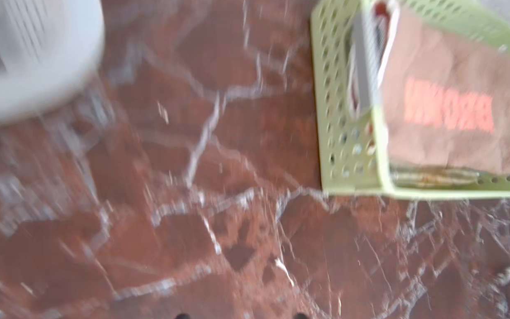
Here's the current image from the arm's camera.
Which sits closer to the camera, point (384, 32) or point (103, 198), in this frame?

point (103, 198)

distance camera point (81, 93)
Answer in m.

0.197

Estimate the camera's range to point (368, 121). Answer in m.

0.235

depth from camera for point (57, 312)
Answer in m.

0.167

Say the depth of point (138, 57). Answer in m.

0.222

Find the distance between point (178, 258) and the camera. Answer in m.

0.209

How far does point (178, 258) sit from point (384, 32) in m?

0.238

